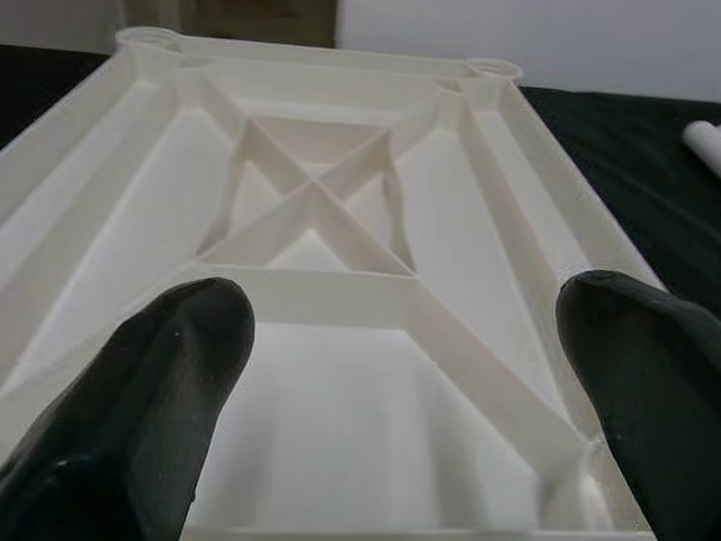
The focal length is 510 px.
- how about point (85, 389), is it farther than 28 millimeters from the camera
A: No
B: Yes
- B: Yes
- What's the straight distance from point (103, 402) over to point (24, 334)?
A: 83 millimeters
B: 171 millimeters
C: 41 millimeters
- B: 171 millimeters
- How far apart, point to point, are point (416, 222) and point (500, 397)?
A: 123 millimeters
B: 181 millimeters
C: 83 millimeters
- A: 123 millimeters
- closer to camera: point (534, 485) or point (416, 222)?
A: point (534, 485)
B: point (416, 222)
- A: point (534, 485)
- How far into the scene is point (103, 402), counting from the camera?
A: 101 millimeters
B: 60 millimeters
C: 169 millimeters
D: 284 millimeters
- B: 60 millimeters
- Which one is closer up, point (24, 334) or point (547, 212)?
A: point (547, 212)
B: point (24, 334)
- B: point (24, 334)
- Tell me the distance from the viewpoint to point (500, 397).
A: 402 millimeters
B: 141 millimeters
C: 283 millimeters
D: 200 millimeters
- D: 200 millimeters
